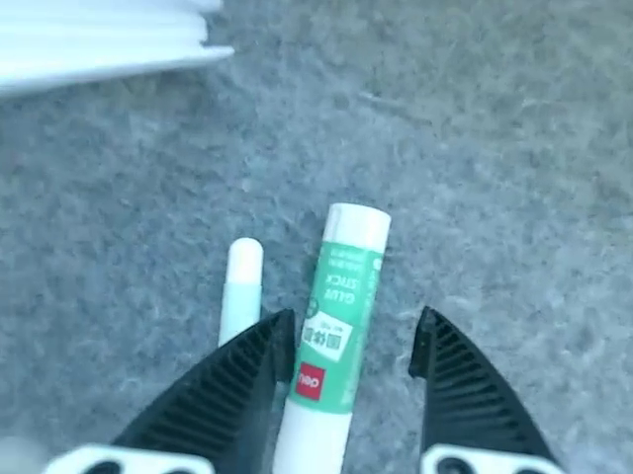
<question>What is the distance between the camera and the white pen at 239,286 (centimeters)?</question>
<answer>~14.2 cm.</answer>
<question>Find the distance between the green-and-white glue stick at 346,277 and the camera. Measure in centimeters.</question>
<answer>~13.0 cm.</answer>
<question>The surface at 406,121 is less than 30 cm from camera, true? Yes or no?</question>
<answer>Yes.</answer>
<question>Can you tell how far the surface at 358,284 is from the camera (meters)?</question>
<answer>~0.130 m.</answer>
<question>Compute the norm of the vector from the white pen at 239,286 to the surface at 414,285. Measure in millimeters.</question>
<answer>~56 mm.</answer>
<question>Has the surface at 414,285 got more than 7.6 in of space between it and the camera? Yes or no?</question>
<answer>No.</answer>
